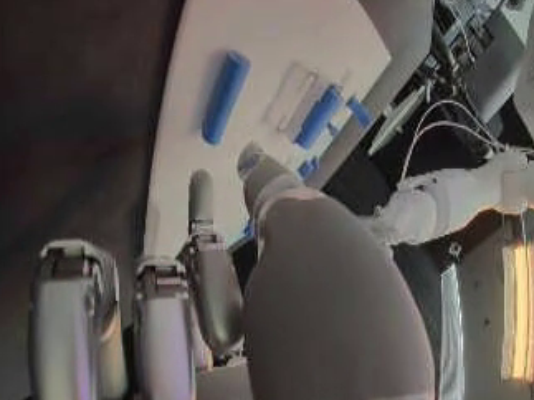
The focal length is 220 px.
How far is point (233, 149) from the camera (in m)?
0.19
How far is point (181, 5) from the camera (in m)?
0.08
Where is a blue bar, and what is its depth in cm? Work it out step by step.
Location: (235, 68)
Edge pixels: (207, 140), (240, 56)
Span in the image = √((240 - 207)² + (140 - 56)²) = 90 px
True span ≈ 4.7 cm
Depth = focal length × true span / span in the image = 220 × 4.7 / 90 = 11.5 cm
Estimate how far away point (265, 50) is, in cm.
12.7
